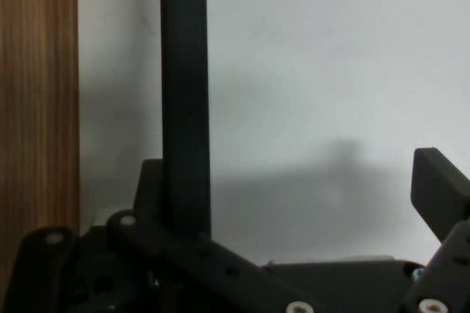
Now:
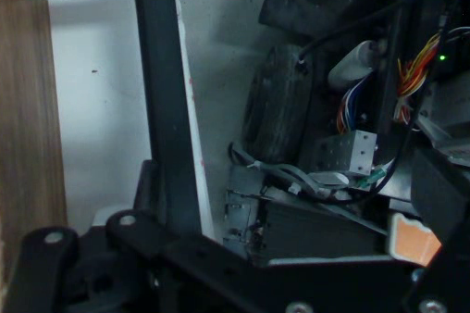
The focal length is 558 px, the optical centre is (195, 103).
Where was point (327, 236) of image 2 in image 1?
out of view
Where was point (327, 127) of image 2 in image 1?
out of view
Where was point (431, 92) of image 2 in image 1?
out of view
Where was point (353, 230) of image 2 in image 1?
out of view
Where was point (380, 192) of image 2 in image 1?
out of view
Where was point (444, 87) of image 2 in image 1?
out of view
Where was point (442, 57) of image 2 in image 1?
out of view
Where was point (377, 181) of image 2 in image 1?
out of view
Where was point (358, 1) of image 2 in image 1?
out of view
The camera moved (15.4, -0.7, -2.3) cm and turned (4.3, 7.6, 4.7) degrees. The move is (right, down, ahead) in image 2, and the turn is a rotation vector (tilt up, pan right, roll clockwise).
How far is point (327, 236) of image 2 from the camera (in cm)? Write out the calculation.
Same point in image 1: out of view, so can't triangulate
Estimated depth ≈ 66.4 cm
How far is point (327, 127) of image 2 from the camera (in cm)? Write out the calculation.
Same point in image 1: out of view, so can't triangulate
Estimated depth ≈ 65.9 cm
